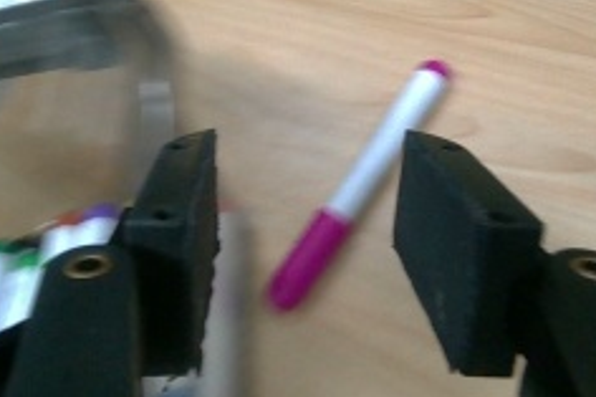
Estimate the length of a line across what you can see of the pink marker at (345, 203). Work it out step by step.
Actual span ≈ 13.4 cm
Edges: (276, 306), (442, 62)
Apparent span = sqrt((442 - 276)^2 + (306 - 62)^2) = 295 px
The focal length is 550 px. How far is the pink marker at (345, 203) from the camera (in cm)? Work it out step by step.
Distance from the camera = focal length * actual span / apparent span = 550 * 13.4 / 295 = 25.0 cm
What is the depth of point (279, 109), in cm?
28.7
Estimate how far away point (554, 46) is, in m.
0.253
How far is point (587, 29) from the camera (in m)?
0.253
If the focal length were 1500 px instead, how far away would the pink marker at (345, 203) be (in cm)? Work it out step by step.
Distance from the camera = focal length * actual span / apparent span = 1500 * 13.4 / 295 = 68.1 cm
